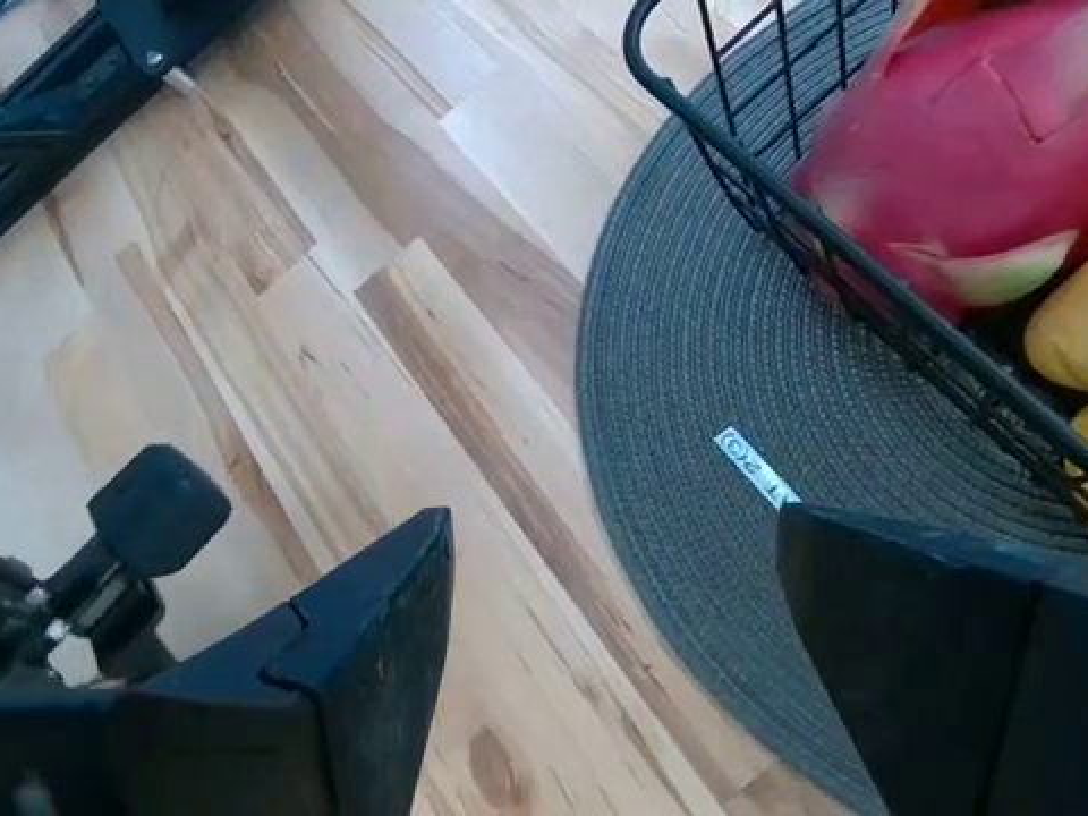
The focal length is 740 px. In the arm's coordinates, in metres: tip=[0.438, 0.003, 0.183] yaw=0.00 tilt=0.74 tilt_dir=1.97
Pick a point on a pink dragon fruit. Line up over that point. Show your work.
Pink dragon fruit: pixel (1018, 112)
Going straight down, the gripper lands at: (750, 604)
Error right in the image ≈ 0.089 m
Error up in the image ≈ 0.119 m
Image right, in the arm's axes = (cos(yaw), sin(yaw)) = (cos(0.00), sin(0.00)) = (1.000, 0.000)
Image up, in the arm's axes = (-sin(yaw), cos(yaw)) = (0.000, 1.000)
Move = error right × image right + error up × image up = 0.089 × (1.000, 0.000) + 0.119 × (0.000, 1.000) = (0.089, 0.119) m
New position = tip + move = (0.438, 0.003) + (0.089, 0.119) = (0.527, 0.122) m
Distance to move = √(0.089² + 0.119²) = 0.149 m
Already lined up (within 0.02 m)? 0.149 ≥ 0.02, so no
